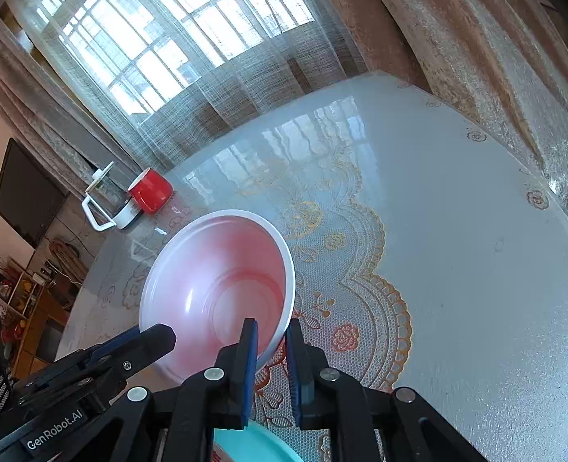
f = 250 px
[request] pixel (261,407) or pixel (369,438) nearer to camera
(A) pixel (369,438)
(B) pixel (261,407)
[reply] A
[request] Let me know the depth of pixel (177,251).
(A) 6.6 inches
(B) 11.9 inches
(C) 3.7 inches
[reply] A
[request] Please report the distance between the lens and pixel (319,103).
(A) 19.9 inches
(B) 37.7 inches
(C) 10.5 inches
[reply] A
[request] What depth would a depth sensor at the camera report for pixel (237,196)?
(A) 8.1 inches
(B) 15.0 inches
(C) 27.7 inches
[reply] B
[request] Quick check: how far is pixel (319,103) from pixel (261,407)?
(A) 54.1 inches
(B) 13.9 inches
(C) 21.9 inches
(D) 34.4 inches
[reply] C
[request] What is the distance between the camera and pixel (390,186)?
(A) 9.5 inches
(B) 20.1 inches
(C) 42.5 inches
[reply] A
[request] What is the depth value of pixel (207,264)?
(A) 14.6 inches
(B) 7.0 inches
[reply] B
